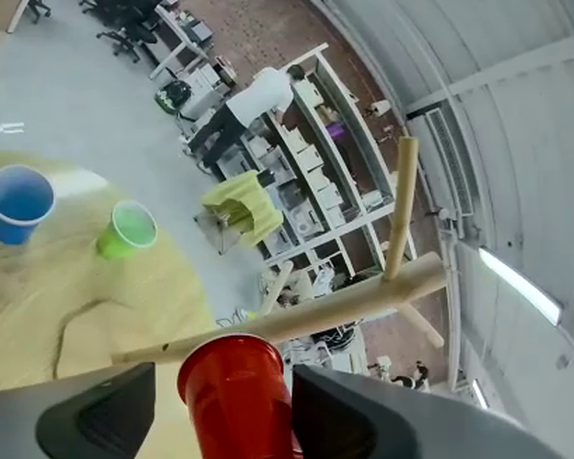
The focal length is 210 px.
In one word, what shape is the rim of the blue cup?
Round

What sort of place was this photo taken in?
A workshop or lab room

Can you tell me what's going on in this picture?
A gripper holds a red cup near a wooden rack with pegs, with a blue cup and a green cup on a table and a person standing by shelves in the background.

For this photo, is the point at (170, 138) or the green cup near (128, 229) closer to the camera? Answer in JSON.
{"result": "green cup near (128, 229)"}

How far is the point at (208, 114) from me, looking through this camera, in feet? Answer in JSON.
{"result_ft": 8.8}

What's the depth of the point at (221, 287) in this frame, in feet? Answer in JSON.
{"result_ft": 5.8}

